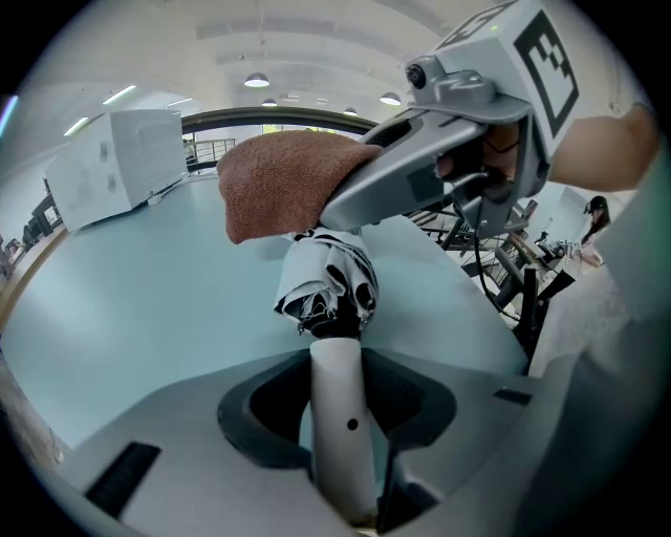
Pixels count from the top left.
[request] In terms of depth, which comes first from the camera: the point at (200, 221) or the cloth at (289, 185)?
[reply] The cloth at (289, 185)
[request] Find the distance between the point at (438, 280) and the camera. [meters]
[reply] 0.194m
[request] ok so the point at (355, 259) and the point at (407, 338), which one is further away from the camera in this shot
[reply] The point at (407, 338)
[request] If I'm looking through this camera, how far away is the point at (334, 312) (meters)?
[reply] 0.095m
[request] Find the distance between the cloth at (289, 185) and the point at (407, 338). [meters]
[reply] 0.150m
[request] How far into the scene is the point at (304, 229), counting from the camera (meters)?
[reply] 0.108m
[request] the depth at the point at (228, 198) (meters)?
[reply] 0.090m
